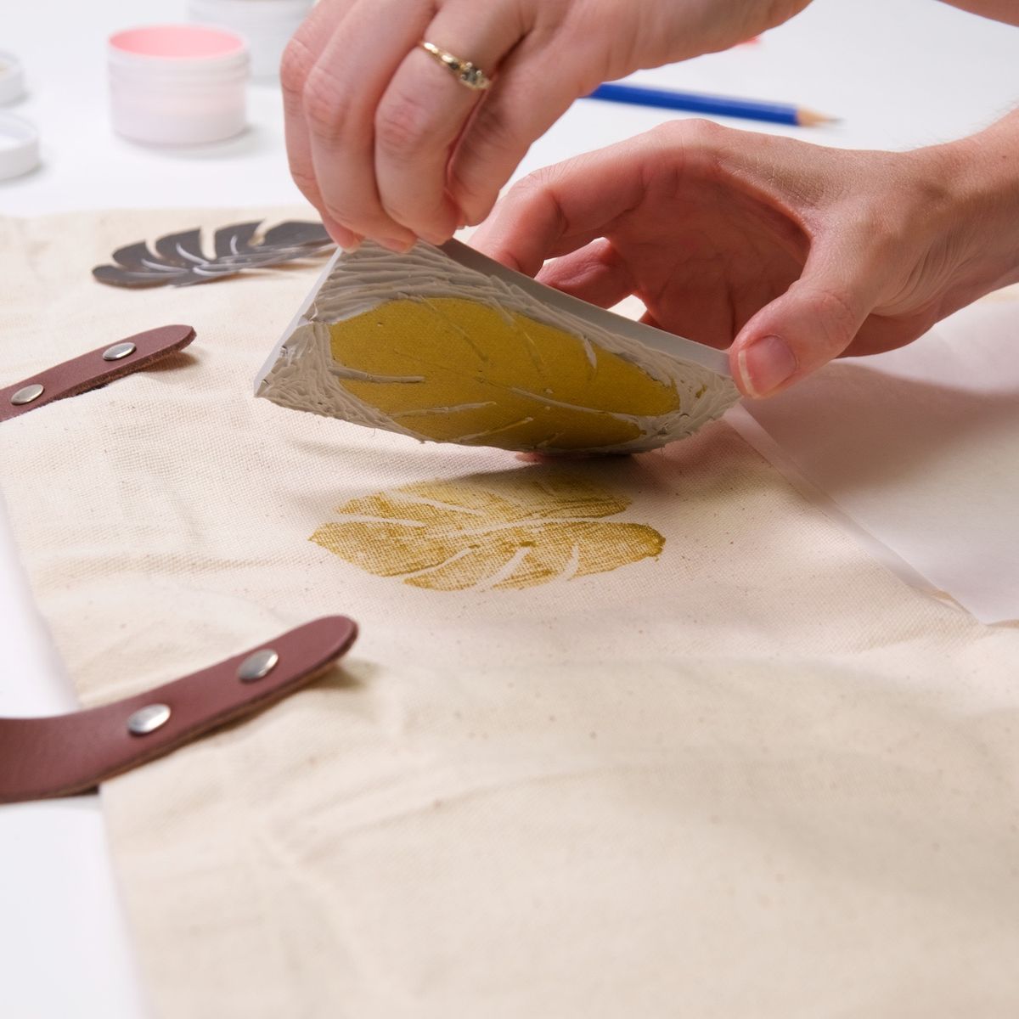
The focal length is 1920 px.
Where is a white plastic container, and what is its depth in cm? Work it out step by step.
Pixel: (177, 83)
Endpoints: (110, 81), (244, 85)
Span in pixels = √((244 − 110)² + (85 − 81)²) = 134 px
Real span ≈ 5.1 cm
Distance = focal length × real span ÷ span in pixels = 1920 × 5.1 ÷ 134 = 73.1 cm
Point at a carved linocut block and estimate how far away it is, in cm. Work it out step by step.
Pixel: (488, 358)
Endpoints: (289, 330), (737, 396)
Span in pixels = √((737 − 289)² + (396 − 330)²) = 453 px
Real span ≈ 11.2 cm
Distance = focal length × real span ÷ span in pixels = 1920 × 11.2 ÷ 453 = 47.5 cm
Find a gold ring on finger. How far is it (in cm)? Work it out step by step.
Pixel: (458, 67)
Endpoints: (422, 42), (488, 87)
Span in pixels = √((488 − 422)² + (87 − 42)²) = 80 px
Real span ≈ 1.7 cm
Distance = focal length × real span ÷ span in pixels = 1920 × 1.7 ÷ 80 = 40.8 cm
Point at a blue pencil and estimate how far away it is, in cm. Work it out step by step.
Pixel: (709, 104)
Endpoints: (587, 96), (834, 118)
Span in pixels = √((834 − 587)² + (118 − 96)²) = 248 px
Real span ≈ 10.2 cm
Distance = focal length × real span ÷ span in pixels = 1920 × 10.2 ÷ 248 = 79.0 cm
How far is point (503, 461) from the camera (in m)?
0.517
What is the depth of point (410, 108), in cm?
41.0
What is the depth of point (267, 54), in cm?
82.2
